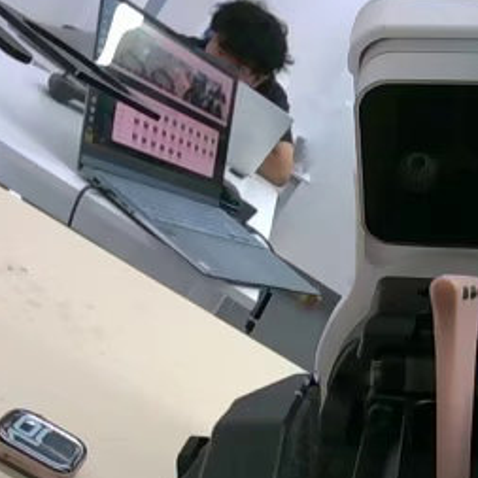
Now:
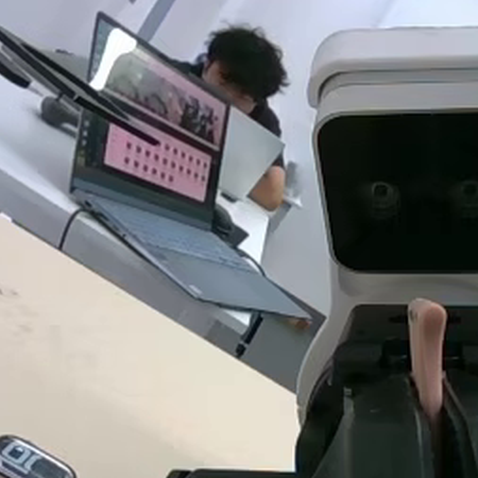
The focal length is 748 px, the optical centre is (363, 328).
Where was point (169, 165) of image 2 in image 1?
[176, 141]
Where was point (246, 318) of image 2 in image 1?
[255, 294]
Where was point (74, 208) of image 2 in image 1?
[83, 185]
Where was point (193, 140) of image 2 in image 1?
[200, 115]
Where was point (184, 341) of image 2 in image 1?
[192, 316]
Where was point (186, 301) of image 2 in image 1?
[195, 277]
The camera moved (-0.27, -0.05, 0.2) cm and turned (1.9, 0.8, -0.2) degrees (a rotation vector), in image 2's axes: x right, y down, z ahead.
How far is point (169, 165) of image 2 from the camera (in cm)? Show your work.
Same point in image 1: (176, 141)
Lens distortion: small
With the camera's turn undone = (176, 141) rotated by (-1.9, -0.8, 0.2) degrees = (167, 166)
Parallax in x = 167 - 169 = -2 px, too small to triangulate
Estimated depth ≈ 106.6 cm
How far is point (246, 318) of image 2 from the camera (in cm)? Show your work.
Same point in image 1: (255, 294)
Lens distortion: small
With the camera's turn undone = (255, 294) rotated by (-1.9, -0.8, 0.2) degrees = (245, 318)
Parallax in x = 245 - 246 = -1 px, too small to triangulate
Estimated depth ≈ 94.2 cm
